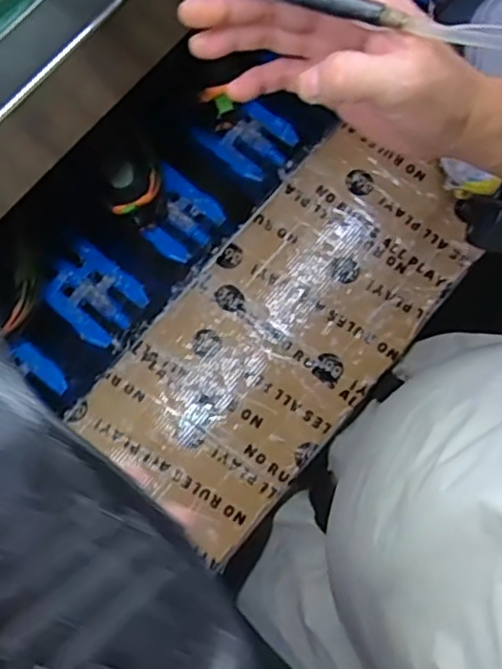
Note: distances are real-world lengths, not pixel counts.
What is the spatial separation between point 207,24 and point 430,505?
0.280m

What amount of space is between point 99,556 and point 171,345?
0.476 meters

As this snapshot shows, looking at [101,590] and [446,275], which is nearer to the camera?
[101,590]

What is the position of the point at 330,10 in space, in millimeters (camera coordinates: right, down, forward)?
(39, -160, 323)

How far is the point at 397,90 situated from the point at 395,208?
1.650ft

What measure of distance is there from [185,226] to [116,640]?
0.620 meters

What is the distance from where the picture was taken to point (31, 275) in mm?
758

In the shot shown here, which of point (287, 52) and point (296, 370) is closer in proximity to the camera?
point (287, 52)

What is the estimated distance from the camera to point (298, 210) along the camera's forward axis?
2.624 feet

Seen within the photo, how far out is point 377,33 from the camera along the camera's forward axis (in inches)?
12.79

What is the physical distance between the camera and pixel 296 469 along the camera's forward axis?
2.373ft

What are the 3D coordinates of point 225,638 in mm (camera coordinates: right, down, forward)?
(-11, 134, 278)

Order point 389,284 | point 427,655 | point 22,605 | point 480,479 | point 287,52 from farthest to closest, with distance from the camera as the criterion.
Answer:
point 389,284 → point 287,52 → point 427,655 → point 480,479 → point 22,605

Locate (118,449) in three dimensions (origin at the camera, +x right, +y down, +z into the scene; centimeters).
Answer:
(-15.0, 13.1, 71.8)

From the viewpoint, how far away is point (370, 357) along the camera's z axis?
75.8 cm

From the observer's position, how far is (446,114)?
33.1cm

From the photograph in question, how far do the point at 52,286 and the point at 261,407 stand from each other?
11.99 inches

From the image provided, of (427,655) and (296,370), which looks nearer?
(427,655)

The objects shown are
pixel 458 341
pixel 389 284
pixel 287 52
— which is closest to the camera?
pixel 287 52

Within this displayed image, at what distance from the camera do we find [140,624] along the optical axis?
0.276 m

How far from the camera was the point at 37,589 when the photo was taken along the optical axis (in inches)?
10.63

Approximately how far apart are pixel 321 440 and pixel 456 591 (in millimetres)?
426

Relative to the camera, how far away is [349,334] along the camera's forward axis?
76.4 centimetres
